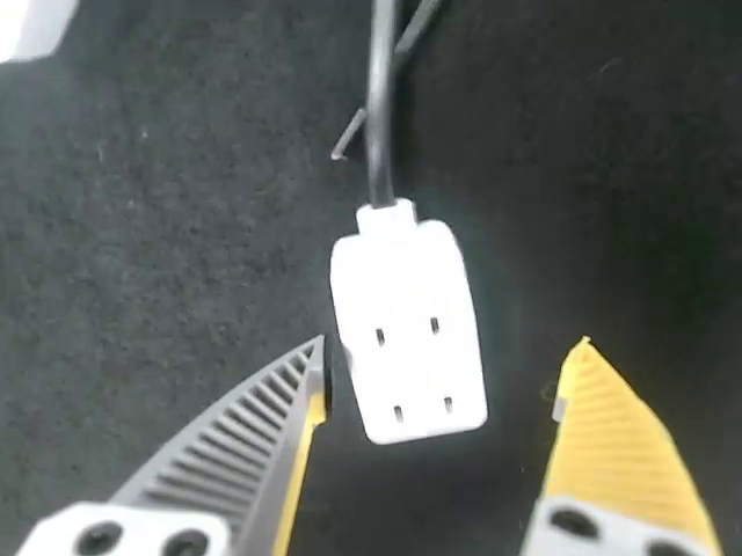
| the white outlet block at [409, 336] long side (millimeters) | 50 |
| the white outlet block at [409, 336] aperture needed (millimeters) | 28 |
